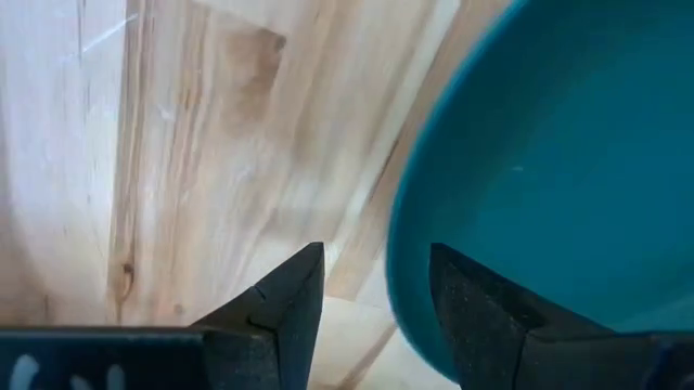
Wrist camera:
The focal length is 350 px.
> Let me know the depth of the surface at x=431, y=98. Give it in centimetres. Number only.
11.8
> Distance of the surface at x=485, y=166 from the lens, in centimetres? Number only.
12.4
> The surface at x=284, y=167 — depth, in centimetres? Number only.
12.7
